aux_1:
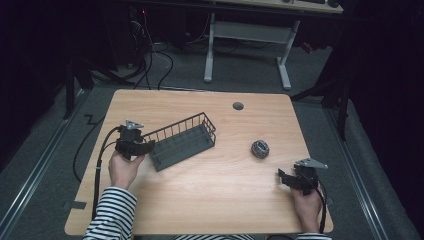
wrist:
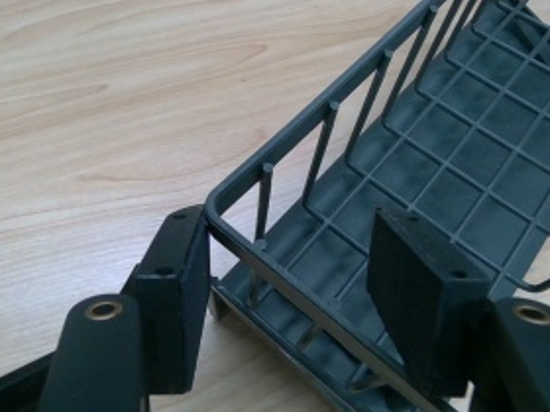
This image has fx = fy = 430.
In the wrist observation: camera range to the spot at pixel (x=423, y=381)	0.078 metres
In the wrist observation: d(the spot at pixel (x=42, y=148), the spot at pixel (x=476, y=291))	0.217 metres
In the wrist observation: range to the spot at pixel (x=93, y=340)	0.059 metres
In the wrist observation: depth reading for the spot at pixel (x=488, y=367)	0.071 metres
